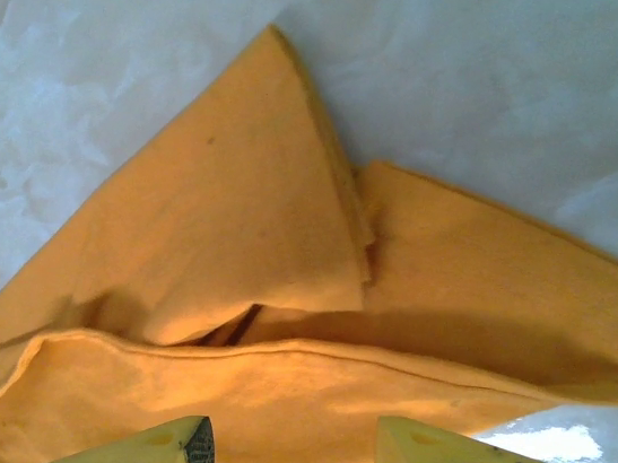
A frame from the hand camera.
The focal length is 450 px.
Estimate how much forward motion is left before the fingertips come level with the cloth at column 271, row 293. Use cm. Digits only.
6.0
